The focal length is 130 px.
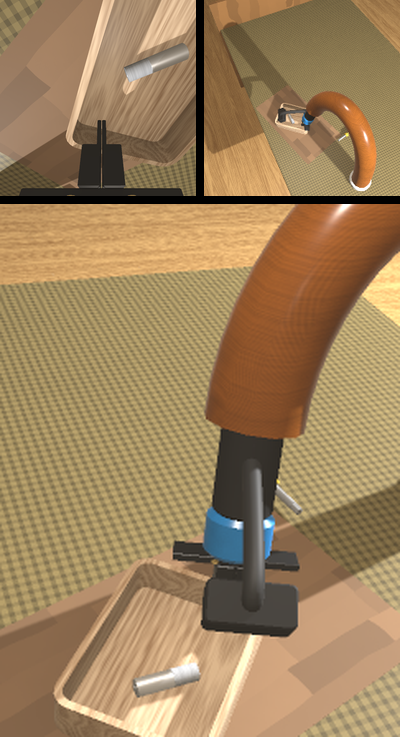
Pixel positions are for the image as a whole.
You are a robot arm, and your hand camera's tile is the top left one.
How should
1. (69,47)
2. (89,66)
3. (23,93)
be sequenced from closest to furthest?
(89,66)
(69,47)
(23,93)

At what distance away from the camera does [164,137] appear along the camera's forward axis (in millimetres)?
157

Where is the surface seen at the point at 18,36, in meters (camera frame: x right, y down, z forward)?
(-0.066, -0.052, 0.111)

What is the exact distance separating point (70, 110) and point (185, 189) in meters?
0.246

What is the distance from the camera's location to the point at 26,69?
0.125 metres

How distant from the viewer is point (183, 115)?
0.453 ft

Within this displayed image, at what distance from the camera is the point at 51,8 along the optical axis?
0.333 ft

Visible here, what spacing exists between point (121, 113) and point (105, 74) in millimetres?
49

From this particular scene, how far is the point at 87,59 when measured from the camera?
87 mm

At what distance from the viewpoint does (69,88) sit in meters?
0.133

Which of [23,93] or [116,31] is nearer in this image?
[116,31]

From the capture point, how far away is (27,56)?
0.391 feet

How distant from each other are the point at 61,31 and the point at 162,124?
14.3cm

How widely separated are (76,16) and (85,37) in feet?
0.052

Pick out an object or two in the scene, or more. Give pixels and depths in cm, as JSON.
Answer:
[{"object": "battery", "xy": [157, 62], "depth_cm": 10.2}, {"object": "tray", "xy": [162, 97], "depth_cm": 13.3}]

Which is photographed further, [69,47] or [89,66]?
[69,47]

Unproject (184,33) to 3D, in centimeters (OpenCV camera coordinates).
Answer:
(7.1, -5.3, 10.4)

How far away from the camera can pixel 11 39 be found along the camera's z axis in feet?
0.370
